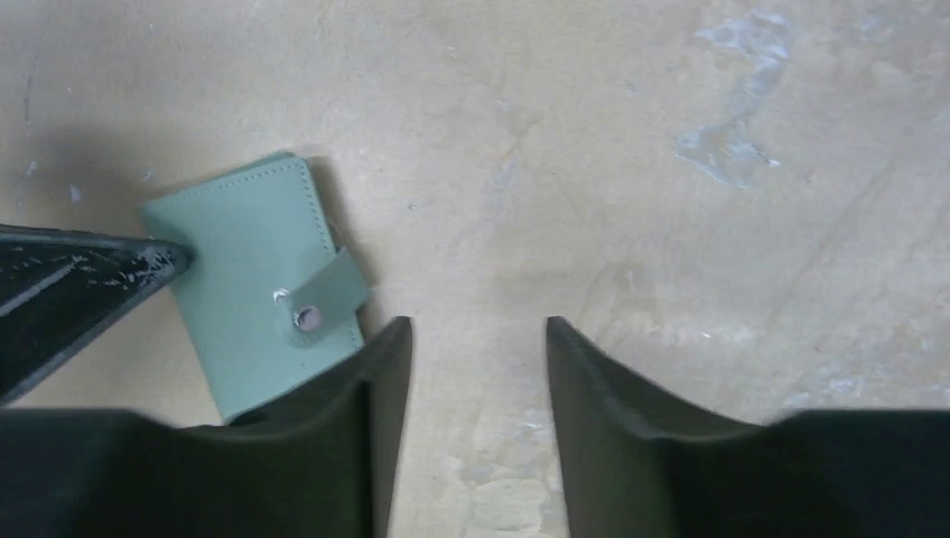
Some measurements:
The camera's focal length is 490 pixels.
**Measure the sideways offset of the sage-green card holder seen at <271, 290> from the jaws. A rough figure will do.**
0.09m to the left.

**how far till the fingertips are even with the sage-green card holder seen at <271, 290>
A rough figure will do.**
0.04m in the pointing direction.

